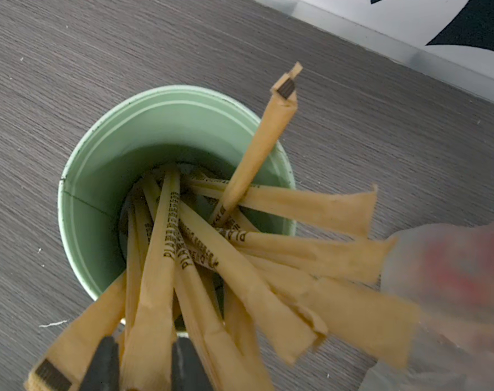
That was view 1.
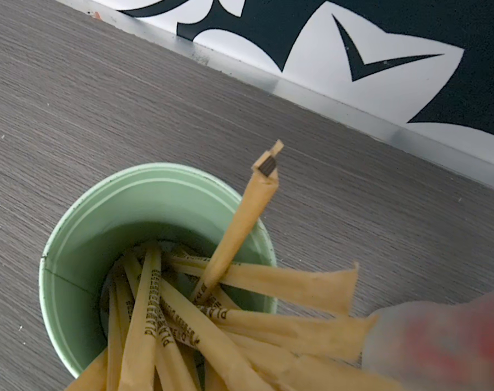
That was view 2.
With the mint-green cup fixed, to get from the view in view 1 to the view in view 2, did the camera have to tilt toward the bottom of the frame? no
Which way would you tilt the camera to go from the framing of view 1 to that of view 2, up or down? up
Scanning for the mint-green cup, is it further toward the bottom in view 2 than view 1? yes
